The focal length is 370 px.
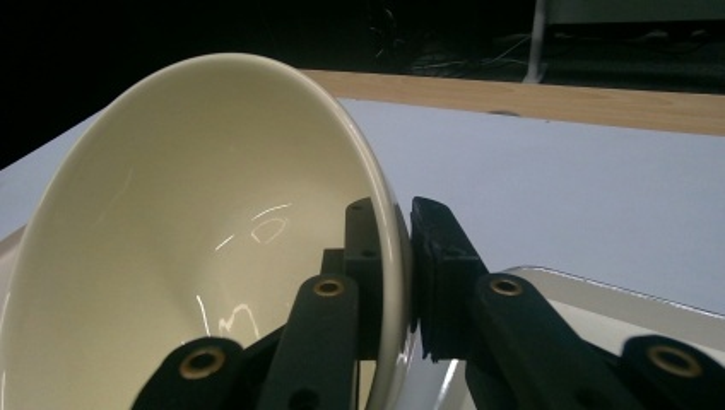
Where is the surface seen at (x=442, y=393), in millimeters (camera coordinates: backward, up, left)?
(-185, -95, -40)

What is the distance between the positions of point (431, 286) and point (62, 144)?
603 millimetres

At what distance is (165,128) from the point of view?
0.510ft

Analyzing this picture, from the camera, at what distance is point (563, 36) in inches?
68.70

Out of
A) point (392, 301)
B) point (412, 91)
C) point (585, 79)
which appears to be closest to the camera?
point (392, 301)

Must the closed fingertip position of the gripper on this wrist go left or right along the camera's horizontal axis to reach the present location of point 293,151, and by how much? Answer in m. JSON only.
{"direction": "left", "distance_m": 0.038}

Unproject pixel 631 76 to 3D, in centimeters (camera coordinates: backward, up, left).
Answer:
(-143.8, 50.4, -105.3)

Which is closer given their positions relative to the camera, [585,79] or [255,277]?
[255,277]

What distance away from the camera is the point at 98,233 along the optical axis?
0.526 feet

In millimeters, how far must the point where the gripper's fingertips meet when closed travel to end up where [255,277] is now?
83

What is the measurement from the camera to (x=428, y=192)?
295 mm

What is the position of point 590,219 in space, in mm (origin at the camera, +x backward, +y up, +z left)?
(-247, -10, -153)

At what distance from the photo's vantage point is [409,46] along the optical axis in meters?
1.86

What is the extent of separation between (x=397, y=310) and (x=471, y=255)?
1.8 centimetres

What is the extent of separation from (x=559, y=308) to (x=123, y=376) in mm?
216

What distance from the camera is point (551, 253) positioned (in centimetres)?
23.5

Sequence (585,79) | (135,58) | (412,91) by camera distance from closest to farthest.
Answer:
(412,91), (135,58), (585,79)

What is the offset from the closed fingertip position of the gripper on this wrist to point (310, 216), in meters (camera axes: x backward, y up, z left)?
(-0.054, 0.002, 0.032)

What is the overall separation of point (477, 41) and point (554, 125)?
164.2 cm

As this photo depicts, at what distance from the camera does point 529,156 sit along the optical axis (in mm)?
302

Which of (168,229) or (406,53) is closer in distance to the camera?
(168,229)

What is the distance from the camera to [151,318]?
16.5cm

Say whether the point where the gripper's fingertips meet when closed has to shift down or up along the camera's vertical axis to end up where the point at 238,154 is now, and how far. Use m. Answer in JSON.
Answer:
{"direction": "up", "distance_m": 0.029}

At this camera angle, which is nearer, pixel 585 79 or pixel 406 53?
pixel 585 79

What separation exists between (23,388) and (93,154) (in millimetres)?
85

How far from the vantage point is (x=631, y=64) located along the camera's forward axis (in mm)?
1494

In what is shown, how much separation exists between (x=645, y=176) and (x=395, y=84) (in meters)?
0.29
